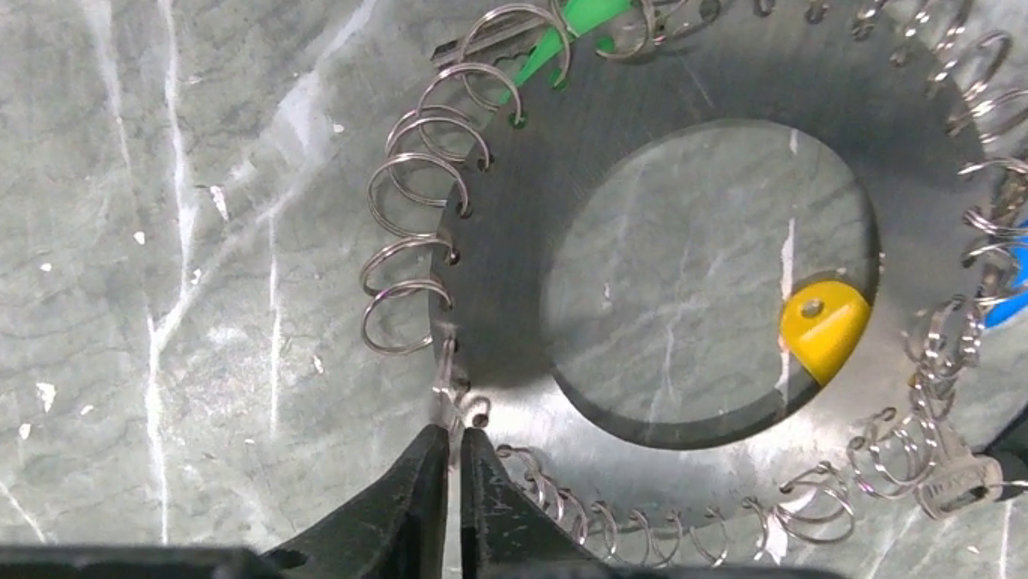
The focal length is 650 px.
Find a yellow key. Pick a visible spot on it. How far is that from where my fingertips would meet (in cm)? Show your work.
Where the fingertips would meet: pixel (454, 437), depth ≈ 14.9 cm
Yellow key: pixel (825, 310), depth ≈ 17.1 cm
Ahead = object depth - fingertip depth = 17.1 - 14.9 = 2.2 cm
Right of the fingertips ≈ 9.8 cm
Down from the fingertips ≈ -3.1 cm
Straight-line distance = √(ahead² + right² + down²) = √(2.2² + 9.8² + (-3.1)²) = 10.5 cm
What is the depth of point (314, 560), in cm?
7.5
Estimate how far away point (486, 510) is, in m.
0.094
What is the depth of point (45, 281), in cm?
15.0
